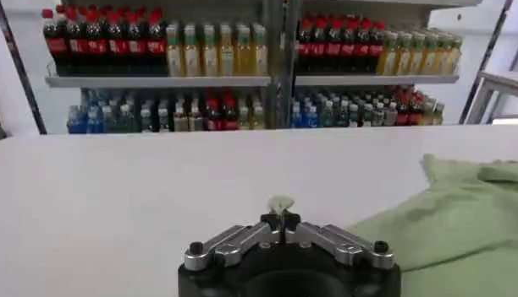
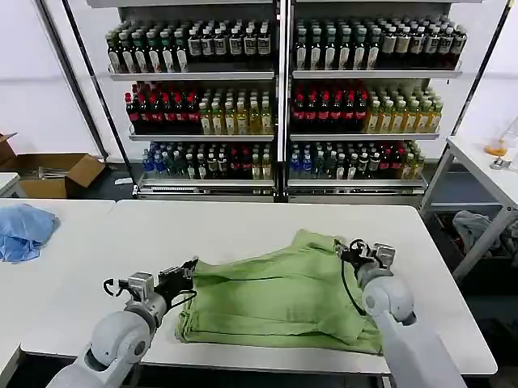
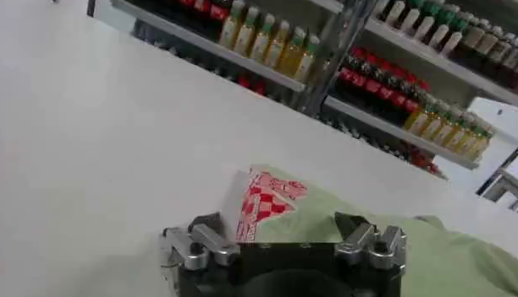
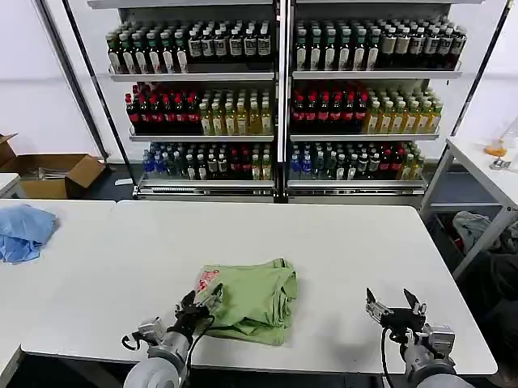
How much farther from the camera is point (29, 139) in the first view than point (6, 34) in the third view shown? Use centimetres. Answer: 15.7 centimeters
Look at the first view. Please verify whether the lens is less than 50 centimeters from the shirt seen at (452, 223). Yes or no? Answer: yes
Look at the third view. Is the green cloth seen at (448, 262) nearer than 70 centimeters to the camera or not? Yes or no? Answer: yes
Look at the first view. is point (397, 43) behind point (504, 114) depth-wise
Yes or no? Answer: no
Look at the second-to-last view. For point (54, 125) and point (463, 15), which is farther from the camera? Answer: point (463, 15)
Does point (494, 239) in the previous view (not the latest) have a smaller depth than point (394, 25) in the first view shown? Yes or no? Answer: yes
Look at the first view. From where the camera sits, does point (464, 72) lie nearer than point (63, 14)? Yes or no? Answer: no
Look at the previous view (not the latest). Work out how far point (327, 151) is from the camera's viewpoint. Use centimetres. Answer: 47.1 centimeters
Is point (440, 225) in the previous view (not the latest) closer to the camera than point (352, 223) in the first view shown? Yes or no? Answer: no
